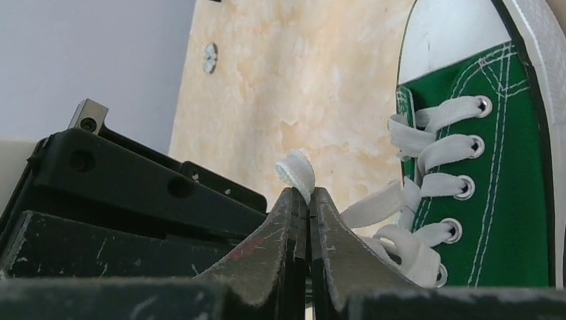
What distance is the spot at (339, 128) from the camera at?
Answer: 32.3 cm.
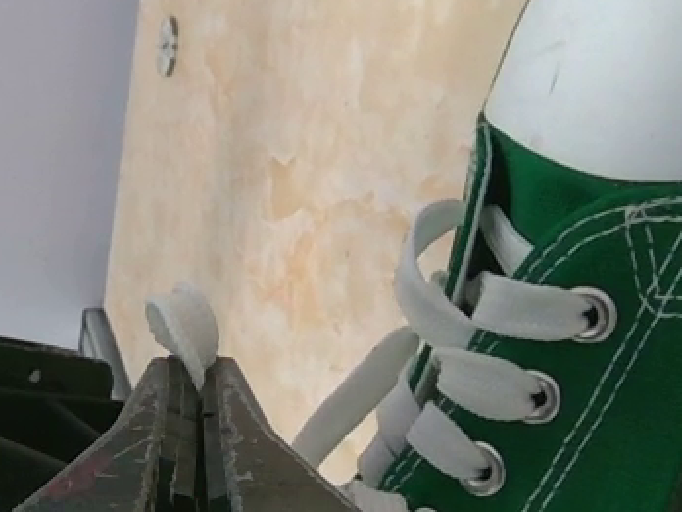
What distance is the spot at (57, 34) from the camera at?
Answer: 67.2 cm.
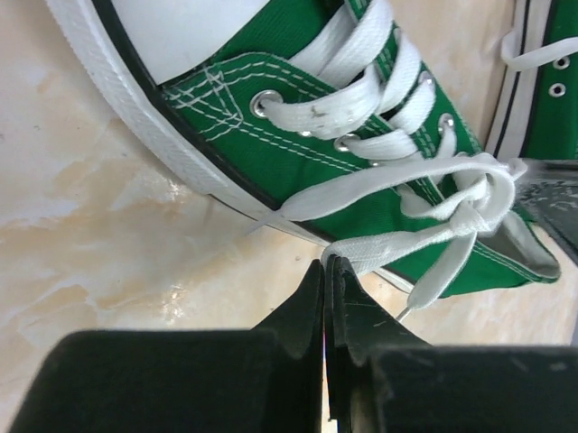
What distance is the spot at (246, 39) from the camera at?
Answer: 10.2 cm.
